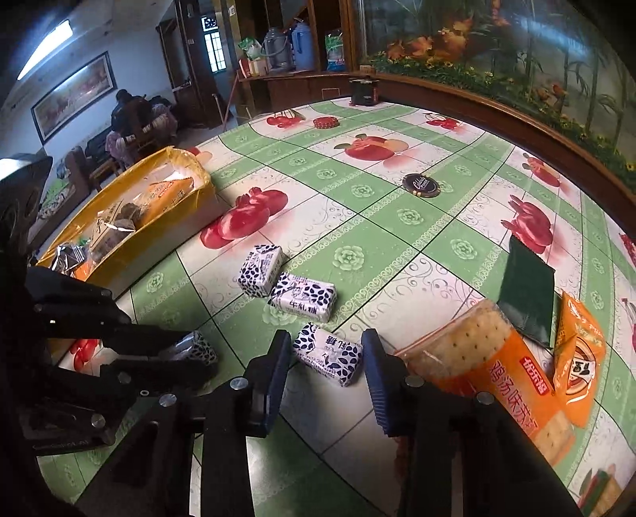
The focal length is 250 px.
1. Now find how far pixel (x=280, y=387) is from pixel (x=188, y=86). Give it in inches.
168.7
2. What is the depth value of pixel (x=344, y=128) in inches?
12.6
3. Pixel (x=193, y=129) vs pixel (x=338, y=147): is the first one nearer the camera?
no
